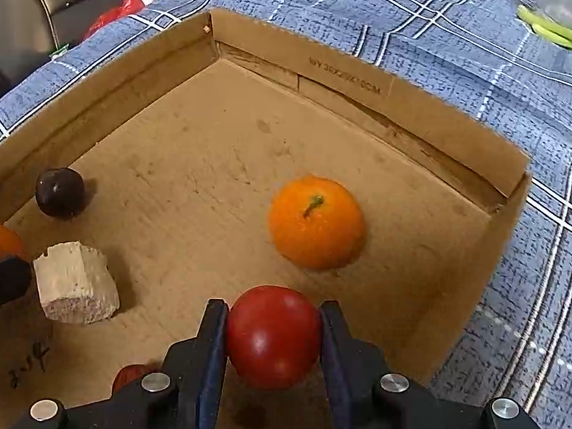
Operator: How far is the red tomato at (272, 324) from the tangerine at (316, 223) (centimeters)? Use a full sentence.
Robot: Between the red tomato at (272, 324) and the tangerine at (316, 223), the distance is 4.2cm.
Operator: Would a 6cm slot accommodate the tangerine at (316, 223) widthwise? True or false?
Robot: True
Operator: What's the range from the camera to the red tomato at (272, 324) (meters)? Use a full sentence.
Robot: The distance between the lens and the red tomato at (272, 324) is 0.101m.
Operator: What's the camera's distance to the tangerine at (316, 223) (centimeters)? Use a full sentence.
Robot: Along the camera's viewing axis, the tangerine at (316, 223) is 12.9cm out.
